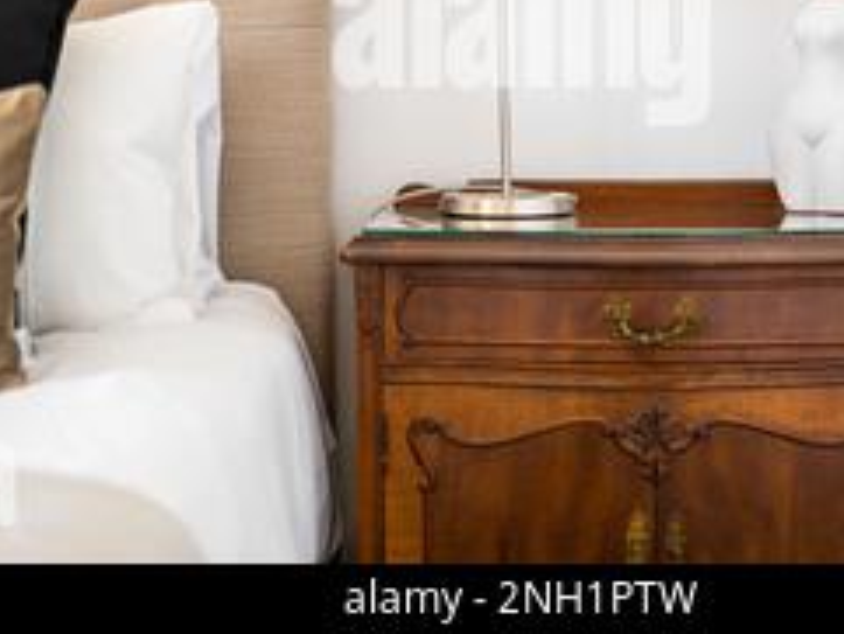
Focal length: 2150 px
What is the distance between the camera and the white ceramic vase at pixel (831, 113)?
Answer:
Around 2.09 meters.
